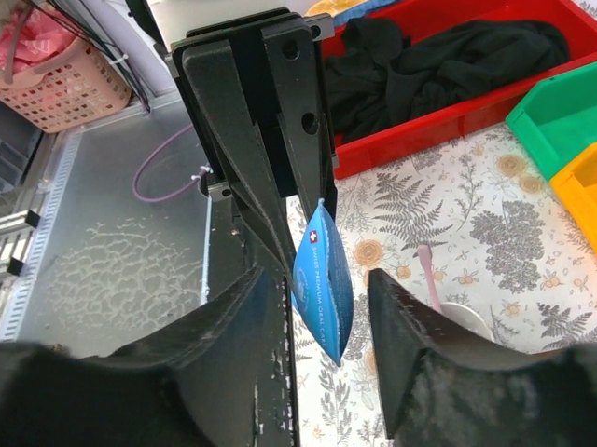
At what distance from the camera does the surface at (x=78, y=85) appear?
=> 86.8 centimetres
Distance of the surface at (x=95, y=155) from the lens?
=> 88.3 centimetres
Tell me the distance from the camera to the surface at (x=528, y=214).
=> 51.1 centimetres
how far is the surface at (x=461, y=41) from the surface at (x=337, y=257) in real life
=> 58.2 centimetres
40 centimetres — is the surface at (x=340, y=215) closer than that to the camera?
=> no
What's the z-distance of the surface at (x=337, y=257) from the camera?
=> 12.3 centimetres
